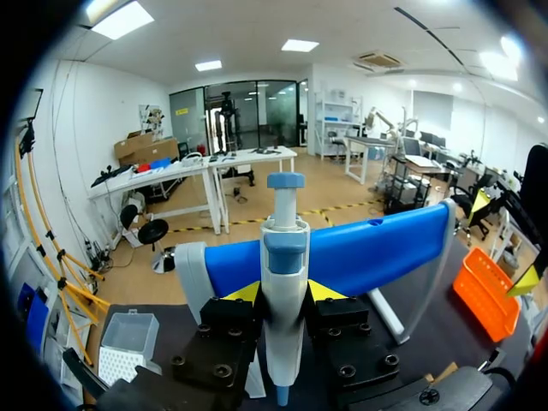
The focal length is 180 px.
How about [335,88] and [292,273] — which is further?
[335,88]

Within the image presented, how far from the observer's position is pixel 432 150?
11.272 feet

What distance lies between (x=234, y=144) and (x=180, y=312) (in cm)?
278.2

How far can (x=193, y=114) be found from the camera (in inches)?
172.93

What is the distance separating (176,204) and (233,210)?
3.374 feet

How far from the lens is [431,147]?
11.571 ft

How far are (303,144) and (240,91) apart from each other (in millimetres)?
2677

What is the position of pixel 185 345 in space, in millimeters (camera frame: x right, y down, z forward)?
(-192, 258, 249)

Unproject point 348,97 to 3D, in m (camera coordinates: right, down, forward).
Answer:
(1.700, -3.058, 3.810)

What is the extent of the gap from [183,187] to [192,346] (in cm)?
350.2

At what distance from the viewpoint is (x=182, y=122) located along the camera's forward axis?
14.456 feet

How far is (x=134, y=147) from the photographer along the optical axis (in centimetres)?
203.0

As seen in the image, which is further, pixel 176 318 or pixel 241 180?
pixel 241 180

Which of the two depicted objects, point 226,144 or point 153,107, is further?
point 153,107

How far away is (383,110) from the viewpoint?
4111 millimetres

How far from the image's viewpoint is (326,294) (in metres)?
0.098

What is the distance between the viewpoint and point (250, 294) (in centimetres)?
10.0

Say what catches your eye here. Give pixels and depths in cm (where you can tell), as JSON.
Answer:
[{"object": "pipette", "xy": [282, 258], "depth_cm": 9.0}, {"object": "tip box", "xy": [127, 345]}]
